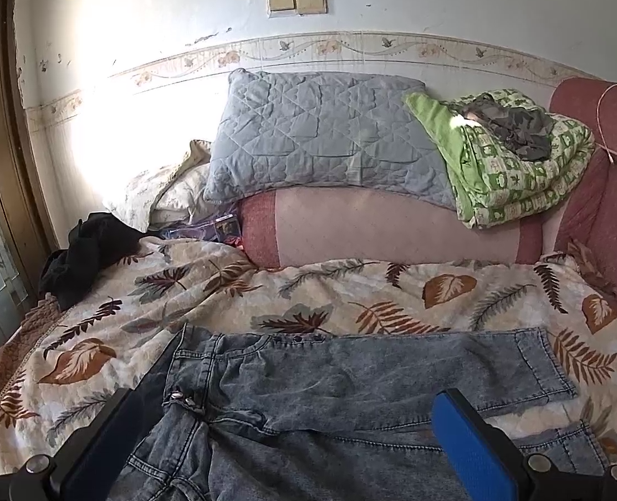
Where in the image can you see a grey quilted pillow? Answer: (320, 134)
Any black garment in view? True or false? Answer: true
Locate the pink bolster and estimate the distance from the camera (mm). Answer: (387, 228), 789 mm
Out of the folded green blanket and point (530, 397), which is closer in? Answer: point (530, 397)
